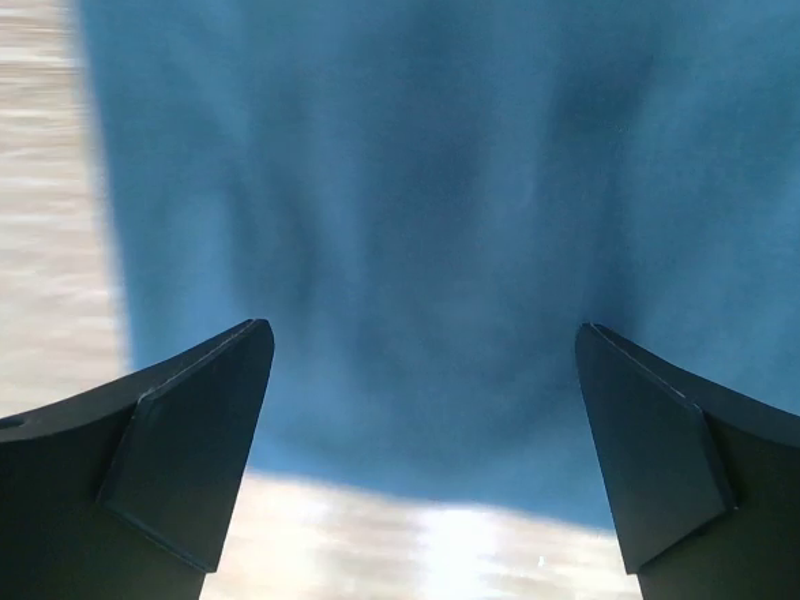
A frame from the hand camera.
aim check on the cloth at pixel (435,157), tolerance 4cm
Answer:
Yes
If the end effector travels 2cm straight along where it's pointed, does it stop short of the cloth?
Answer:
Yes
